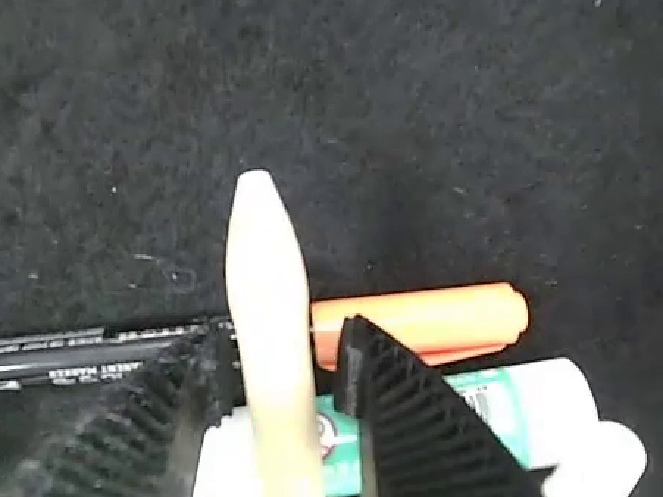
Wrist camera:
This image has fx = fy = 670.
From the camera's point of view, is the orange marker near (419, 325) more than 20 cm away?

no

From the camera's point of view, is the white pen near (263, 338) more than 5 cm away?

yes

From the camera's point of view, is pixel (456, 119) more than 8 cm away?

yes

From the camera's point of view, is pixel (322, 155) more than 20 cm away?

no

From the camera's point of view, is pixel (185, 338) more than 30 cm away?

no

From the camera's point of view, is pixel (593, 158) more than 6.7 cm away?

yes

Give the depth of pixel (206, 231) relative to the camera.

about 13.1 cm

